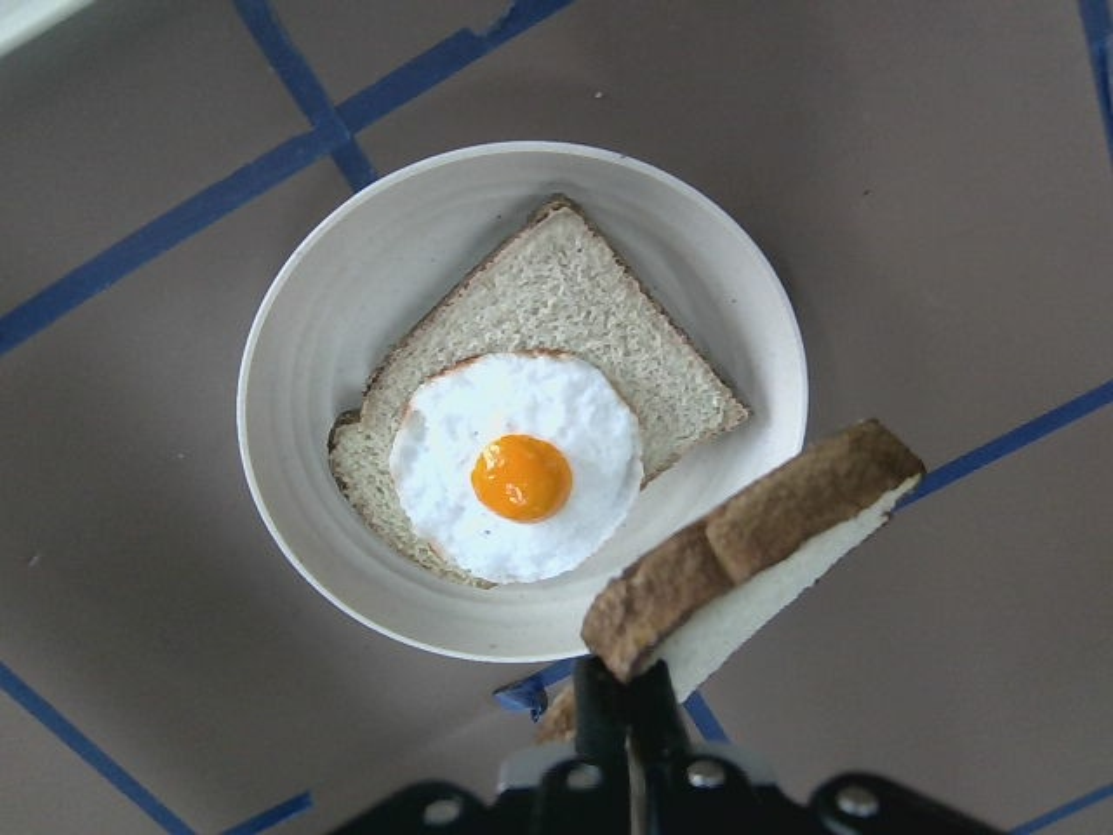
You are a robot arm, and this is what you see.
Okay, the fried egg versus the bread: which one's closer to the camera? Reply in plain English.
The bread is in front.

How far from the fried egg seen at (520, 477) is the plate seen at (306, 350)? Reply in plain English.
I'd say 8.4 cm.

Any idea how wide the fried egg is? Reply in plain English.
8.9 cm or so.

